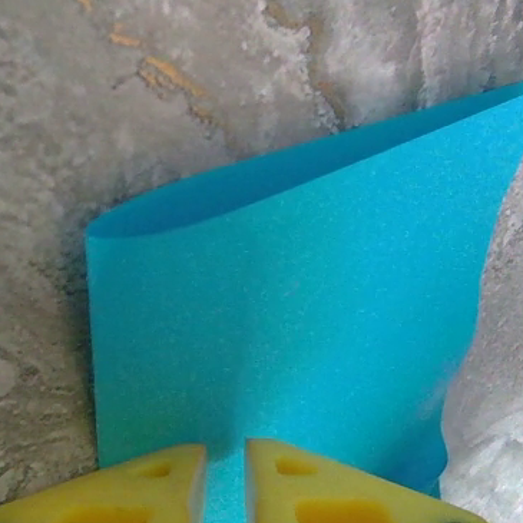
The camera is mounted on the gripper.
* **lateral move to align with the blue paper seen at [284, 294]:** 0.01 metres to the right
* **Vertical direction from the tool axis to the blue paper seen at [284, 294] in wrist view:** up
* **distance camera to the blue paper seen at [284, 294]:** 0.09 metres
